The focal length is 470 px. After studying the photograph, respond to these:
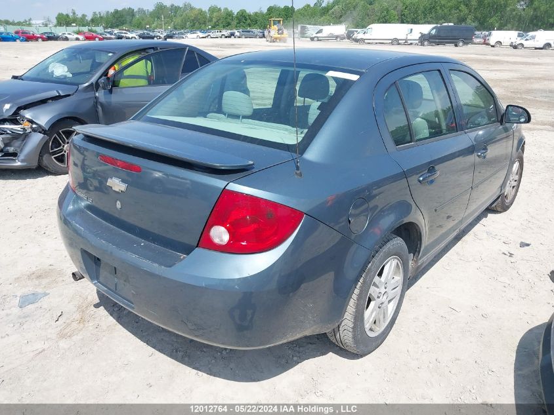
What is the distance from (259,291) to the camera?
6.91 ft

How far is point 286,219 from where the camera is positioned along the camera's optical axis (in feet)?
7.00

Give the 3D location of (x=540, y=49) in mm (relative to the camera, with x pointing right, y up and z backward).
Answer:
(26478, 15892, -47330)

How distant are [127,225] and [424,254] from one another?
2.01 metres

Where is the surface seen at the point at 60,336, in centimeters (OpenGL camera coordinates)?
(-137, -82, -298)

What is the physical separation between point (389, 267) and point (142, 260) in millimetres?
1435

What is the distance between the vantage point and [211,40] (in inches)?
2361

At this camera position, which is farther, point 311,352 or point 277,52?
point 277,52

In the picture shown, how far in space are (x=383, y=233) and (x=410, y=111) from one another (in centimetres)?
92

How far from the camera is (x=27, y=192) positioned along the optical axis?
5498 mm

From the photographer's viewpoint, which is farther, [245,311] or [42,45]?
[42,45]

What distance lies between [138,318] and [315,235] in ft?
5.25

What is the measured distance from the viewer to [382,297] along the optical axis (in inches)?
112

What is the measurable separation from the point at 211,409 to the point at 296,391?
47 cm

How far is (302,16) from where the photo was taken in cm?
470

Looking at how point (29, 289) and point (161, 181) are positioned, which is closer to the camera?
point (161, 181)

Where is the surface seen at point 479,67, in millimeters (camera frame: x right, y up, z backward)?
(10415, 7223, -24226)

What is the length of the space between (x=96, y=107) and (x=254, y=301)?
5157 millimetres

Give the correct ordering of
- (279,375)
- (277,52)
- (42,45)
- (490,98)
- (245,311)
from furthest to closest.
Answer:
(42,45)
(490,98)
(277,52)
(279,375)
(245,311)

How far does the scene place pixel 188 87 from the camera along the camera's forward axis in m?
3.44

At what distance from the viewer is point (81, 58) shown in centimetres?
684

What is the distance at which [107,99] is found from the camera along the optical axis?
6440 millimetres

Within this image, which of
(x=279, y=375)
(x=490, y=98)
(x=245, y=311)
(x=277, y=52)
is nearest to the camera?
(x=245, y=311)
